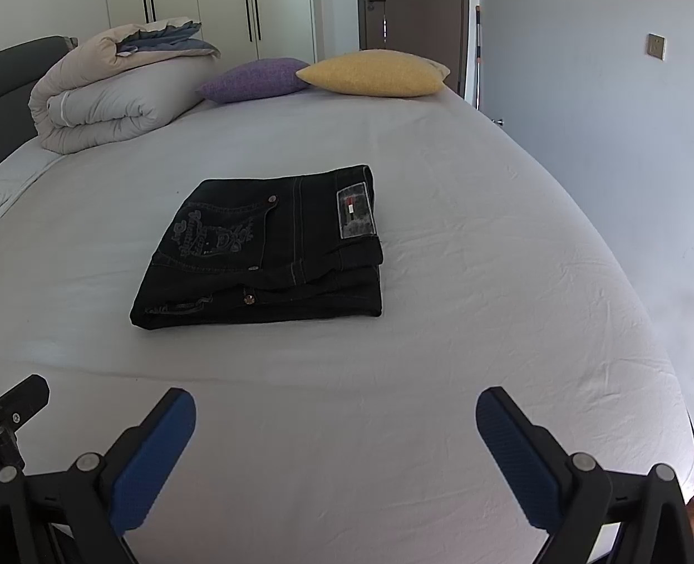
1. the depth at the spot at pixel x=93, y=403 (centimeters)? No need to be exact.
37 cm
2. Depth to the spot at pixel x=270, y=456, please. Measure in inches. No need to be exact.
13 in
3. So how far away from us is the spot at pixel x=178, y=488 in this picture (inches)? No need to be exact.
12 in
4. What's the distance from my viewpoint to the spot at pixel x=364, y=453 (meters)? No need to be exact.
0.34 m
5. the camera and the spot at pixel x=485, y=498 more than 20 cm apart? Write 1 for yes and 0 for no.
1
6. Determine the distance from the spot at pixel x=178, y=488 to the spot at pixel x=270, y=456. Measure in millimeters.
115 mm
